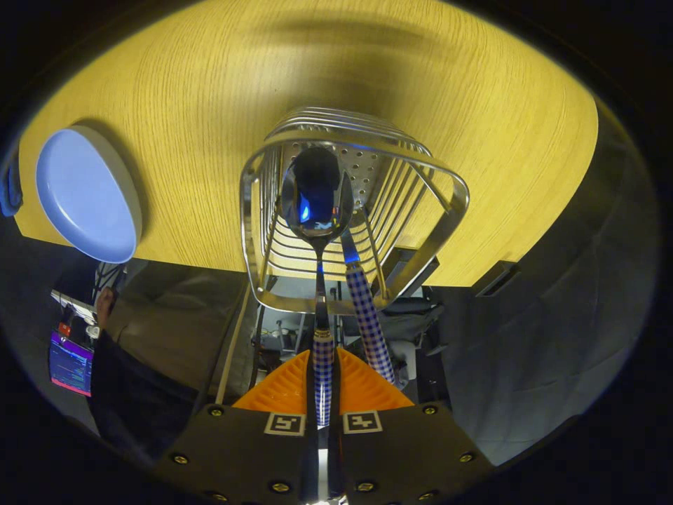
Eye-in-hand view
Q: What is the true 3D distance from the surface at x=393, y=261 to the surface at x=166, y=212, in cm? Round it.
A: 28 centimetres
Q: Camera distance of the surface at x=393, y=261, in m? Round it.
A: 0.29 metres
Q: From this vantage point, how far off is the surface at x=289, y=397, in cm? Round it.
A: 8 centimetres
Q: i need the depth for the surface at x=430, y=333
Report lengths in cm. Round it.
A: 111 centimetres
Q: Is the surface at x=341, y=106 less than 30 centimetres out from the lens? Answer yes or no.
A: yes
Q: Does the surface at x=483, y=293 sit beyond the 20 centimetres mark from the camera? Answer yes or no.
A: yes
